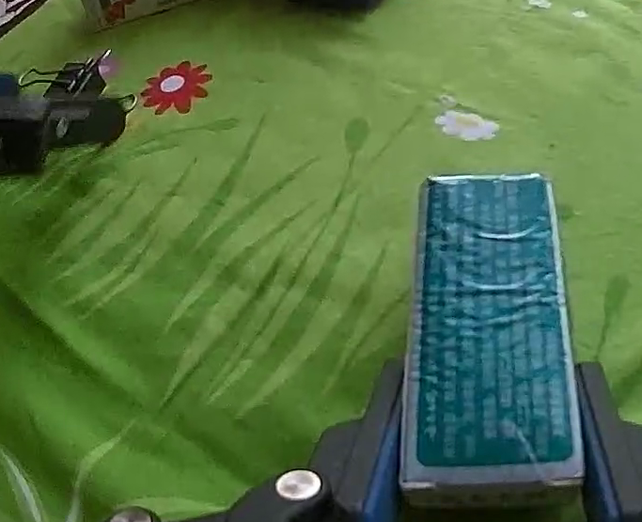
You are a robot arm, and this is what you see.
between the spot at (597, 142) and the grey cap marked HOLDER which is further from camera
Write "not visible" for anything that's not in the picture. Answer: not visible
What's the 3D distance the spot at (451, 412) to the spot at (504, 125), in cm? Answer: ~11.5 cm
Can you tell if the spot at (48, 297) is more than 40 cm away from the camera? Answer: No
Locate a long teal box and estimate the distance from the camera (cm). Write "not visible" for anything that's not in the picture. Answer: (492, 321), 10.4 cm
